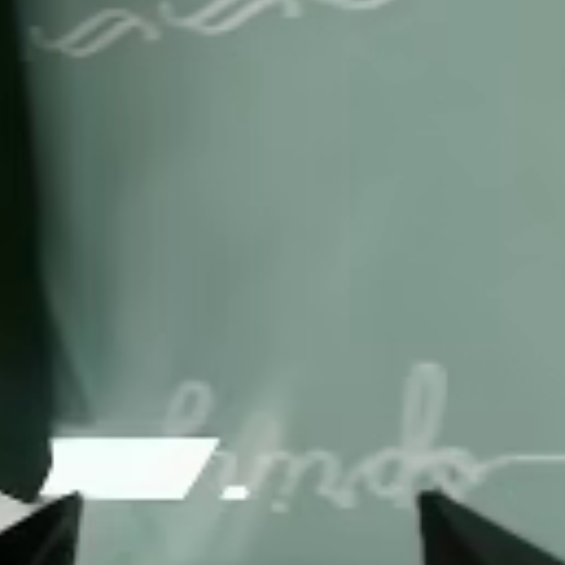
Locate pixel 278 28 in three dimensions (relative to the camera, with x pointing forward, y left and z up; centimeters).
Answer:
(22.7, 0.1, 5.7)

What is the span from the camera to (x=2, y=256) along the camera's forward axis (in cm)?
27.7

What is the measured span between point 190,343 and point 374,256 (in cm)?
6.0

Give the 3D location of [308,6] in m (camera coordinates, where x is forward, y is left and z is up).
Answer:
(0.223, -0.006, 0.060)

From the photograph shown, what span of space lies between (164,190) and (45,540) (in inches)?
4.40

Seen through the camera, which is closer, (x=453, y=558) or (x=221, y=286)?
(x=453, y=558)

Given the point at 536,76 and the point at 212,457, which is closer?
the point at 536,76

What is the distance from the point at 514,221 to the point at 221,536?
13.4 centimetres

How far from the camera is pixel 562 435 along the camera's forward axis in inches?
9.56

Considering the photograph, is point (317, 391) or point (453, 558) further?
point (317, 391)

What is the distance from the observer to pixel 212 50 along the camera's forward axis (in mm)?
234

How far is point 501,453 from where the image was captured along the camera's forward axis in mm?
251

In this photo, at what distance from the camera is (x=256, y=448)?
0.912 ft

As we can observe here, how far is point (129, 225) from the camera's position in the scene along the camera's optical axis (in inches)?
10.28

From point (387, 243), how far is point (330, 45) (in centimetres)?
4.7

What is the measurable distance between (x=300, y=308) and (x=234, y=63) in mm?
63

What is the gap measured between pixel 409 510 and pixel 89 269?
10.8 centimetres

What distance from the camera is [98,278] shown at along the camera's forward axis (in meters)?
0.272

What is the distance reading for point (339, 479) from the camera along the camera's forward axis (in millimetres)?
272

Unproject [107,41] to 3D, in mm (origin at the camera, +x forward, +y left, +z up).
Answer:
(242, 42, 58)

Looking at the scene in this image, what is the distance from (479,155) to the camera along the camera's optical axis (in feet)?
0.733
